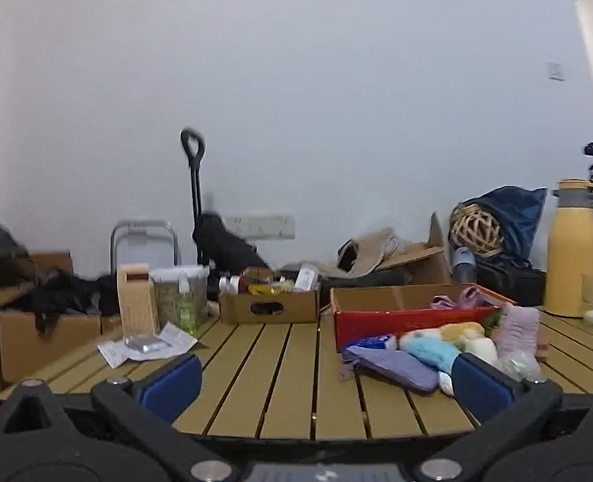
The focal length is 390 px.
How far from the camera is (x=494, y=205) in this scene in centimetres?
123.0

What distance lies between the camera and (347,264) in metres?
1.223

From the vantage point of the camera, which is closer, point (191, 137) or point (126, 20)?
point (191, 137)

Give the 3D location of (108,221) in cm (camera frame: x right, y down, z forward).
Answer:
(-77.0, -8.6, 147.8)

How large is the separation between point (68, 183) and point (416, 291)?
4.769 feet

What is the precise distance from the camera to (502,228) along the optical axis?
1.202 meters

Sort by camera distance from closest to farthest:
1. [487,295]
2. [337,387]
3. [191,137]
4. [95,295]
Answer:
[337,387]
[487,295]
[95,295]
[191,137]

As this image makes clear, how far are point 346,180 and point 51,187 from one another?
126.5 cm

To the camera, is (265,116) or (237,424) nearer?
(237,424)

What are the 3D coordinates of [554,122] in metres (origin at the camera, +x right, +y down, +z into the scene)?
(1.082, -0.525, 1.352)

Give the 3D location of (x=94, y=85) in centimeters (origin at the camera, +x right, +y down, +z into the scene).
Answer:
(-88.3, -67.6, 145.1)

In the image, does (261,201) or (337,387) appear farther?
(261,201)

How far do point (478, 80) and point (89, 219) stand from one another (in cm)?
169.0

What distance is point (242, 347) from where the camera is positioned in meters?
0.685

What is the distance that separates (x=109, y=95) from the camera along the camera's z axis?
1.451 metres

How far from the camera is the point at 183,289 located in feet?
2.552

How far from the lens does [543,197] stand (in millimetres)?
1180

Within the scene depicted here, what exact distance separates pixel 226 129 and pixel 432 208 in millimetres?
829

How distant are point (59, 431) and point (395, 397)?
1.494ft

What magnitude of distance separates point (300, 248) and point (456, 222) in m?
0.574

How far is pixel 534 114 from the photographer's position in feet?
4.456

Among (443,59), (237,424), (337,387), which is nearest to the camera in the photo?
(237,424)

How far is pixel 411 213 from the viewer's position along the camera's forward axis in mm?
1411
